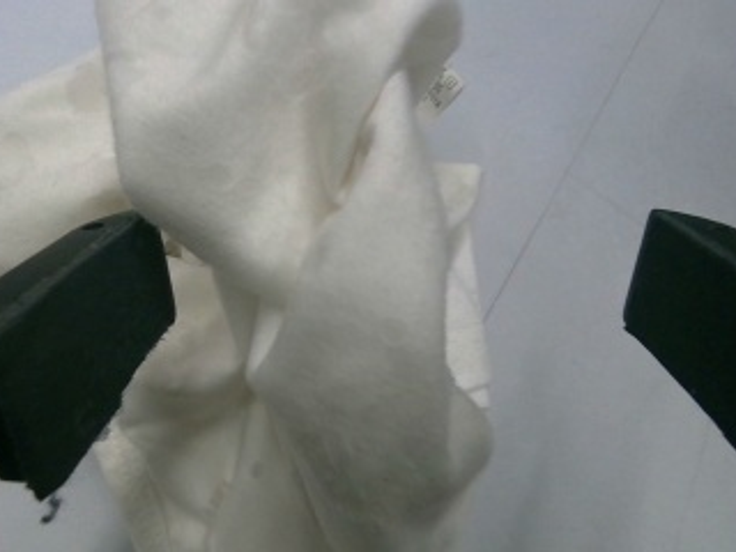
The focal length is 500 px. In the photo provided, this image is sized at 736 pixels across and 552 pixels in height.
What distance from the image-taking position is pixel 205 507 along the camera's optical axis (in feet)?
0.370

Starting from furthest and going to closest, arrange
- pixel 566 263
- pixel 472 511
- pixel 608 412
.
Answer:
1. pixel 566 263
2. pixel 608 412
3. pixel 472 511

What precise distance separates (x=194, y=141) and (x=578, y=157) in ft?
0.652

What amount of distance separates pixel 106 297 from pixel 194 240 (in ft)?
0.064

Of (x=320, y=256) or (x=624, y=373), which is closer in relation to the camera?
(x=320, y=256)

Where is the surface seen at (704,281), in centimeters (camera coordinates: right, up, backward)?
(5.1, -0.1, -7.5)

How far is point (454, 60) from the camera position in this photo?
0.226 metres

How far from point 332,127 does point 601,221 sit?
0.550ft

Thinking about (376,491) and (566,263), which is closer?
(376,491)

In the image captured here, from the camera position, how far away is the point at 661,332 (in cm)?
8.4

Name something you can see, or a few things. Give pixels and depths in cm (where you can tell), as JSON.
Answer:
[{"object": "cloth", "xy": [334, 288], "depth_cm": 6.8}, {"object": "small tag", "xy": [442, 86]}]

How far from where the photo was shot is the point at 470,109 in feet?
0.710

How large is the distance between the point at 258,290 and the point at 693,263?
2.59 inches

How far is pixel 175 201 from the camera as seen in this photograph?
0.060 meters

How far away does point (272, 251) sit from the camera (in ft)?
0.221

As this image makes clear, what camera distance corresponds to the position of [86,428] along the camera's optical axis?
6.8cm

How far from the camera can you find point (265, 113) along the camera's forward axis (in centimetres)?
7.5

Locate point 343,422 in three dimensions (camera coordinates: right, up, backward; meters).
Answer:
(-0.004, -0.021, -0.072)
